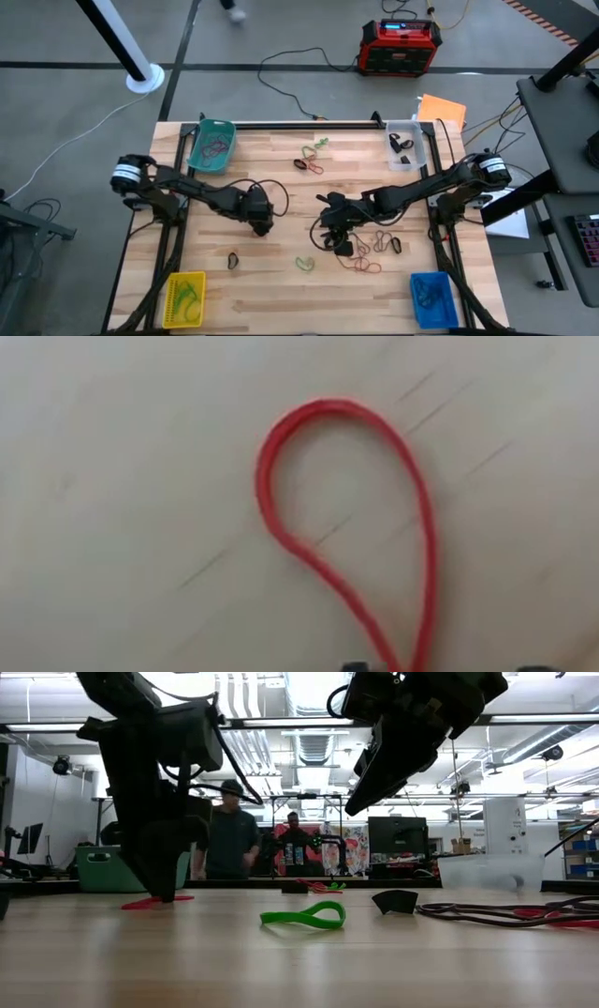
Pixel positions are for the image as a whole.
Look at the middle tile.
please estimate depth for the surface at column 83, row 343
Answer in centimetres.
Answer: 10.4 cm
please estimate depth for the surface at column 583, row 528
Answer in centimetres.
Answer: 8.4 cm
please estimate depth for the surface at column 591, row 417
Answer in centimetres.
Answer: 8.5 cm
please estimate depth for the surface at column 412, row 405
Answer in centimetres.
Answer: 9.1 cm
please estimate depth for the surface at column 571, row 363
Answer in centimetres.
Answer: 8.5 cm
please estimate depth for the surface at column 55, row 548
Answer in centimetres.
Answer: 10.5 cm
